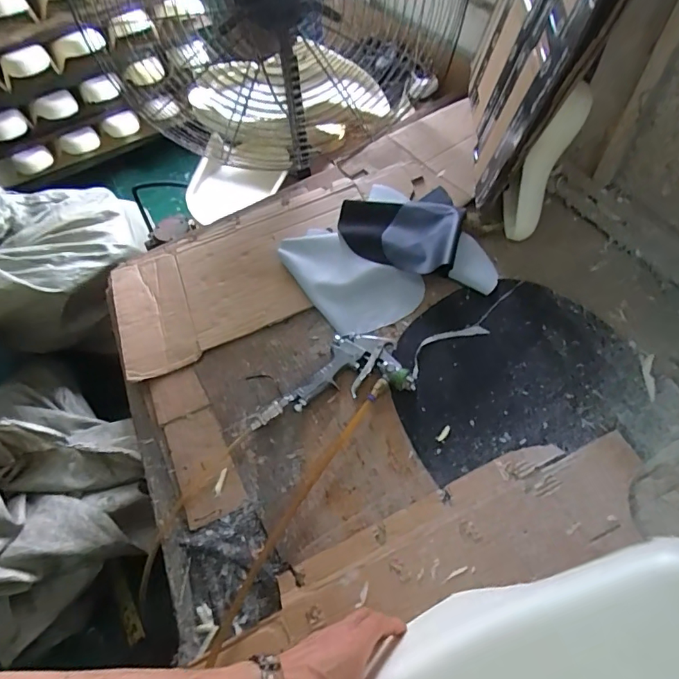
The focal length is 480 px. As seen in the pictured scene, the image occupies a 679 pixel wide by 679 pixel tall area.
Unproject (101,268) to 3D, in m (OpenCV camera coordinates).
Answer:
(-0.652, -0.195, 1.316)

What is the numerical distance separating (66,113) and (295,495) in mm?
2079

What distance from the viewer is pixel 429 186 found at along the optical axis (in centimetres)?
89.5

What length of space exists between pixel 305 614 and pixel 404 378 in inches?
12.58

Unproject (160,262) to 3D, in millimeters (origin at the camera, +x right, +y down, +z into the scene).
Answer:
(-329, -142, 880)

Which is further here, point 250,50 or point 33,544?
point 33,544

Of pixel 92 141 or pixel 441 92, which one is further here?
pixel 92 141

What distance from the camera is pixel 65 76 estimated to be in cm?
197.1

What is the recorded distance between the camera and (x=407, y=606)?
556mm

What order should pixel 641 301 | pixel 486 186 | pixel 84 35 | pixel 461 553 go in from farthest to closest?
pixel 84 35 > pixel 486 186 > pixel 641 301 > pixel 461 553

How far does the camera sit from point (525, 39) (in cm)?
78.3

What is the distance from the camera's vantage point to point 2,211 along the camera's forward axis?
4.811 ft

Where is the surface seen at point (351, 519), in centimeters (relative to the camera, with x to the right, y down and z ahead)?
(1.5, 23.2, 61.9)

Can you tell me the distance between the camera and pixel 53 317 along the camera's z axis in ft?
4.266

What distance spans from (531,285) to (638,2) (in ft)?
1.305

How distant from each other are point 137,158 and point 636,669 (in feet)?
7.809

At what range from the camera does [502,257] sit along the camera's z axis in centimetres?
80.6

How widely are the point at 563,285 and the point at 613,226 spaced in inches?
5.77

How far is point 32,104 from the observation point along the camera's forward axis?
193.0cm

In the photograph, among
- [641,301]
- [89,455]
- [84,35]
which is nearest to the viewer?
[641,301]

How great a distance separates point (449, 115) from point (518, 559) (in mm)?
857

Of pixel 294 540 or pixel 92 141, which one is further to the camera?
pixel 92 141

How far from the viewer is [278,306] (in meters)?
0.780
